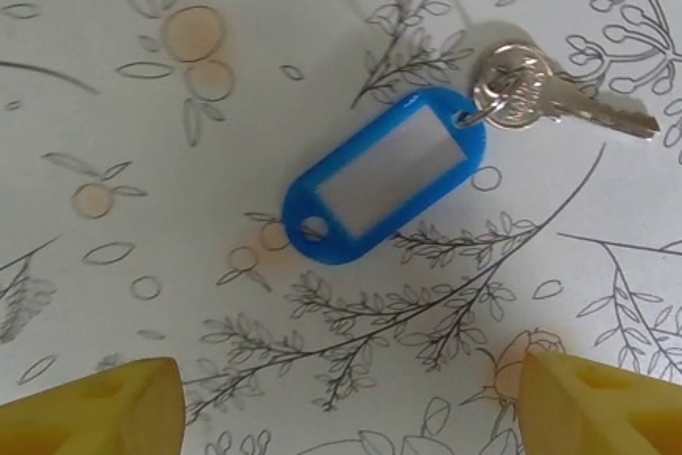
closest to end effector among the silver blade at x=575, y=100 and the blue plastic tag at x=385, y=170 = The blue plastic tag.
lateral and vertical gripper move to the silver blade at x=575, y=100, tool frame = 0.048 m right, 0.028 m up.
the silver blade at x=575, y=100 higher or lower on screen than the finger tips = Higher.
